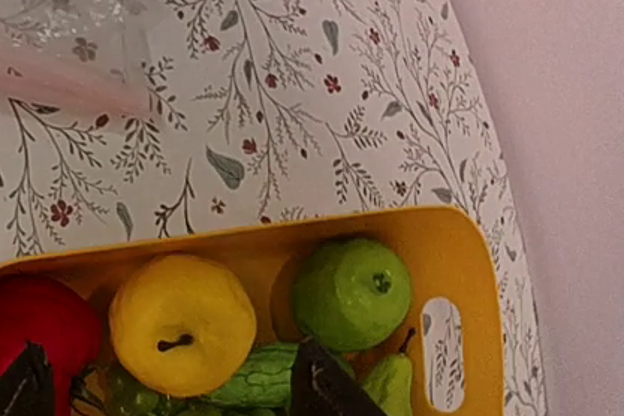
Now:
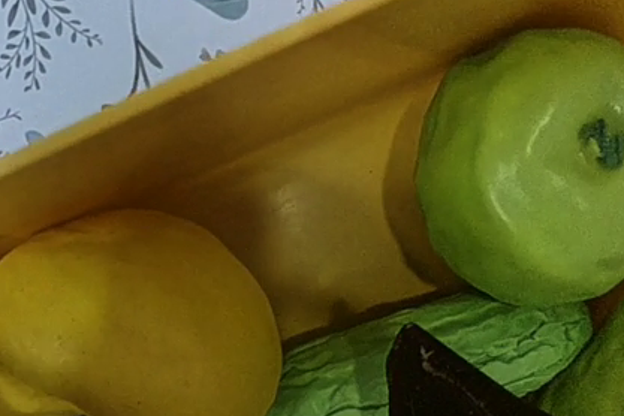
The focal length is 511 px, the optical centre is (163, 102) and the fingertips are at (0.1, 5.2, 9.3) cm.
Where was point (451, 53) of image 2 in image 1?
[323, 237]
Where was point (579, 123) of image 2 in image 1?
[373, 273]
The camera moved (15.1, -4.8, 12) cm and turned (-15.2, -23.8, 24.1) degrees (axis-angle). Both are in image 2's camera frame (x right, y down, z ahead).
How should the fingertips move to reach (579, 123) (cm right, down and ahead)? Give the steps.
Match in image 1: (373, 273)
Lens distortion: too large to triangulate
Estimated depth ≈ 8.4 cm
Right of the camera ≈ 8.9 cm
Down from the camera ≈ 0.4 cm
From the fingertips = (right, down, depth) - fingertips = (8.9, 0.4, 8.4) - (0.1, 5.2, 9.3) = (8.8, -4.8, -0.9) cm
Between the fingers? no
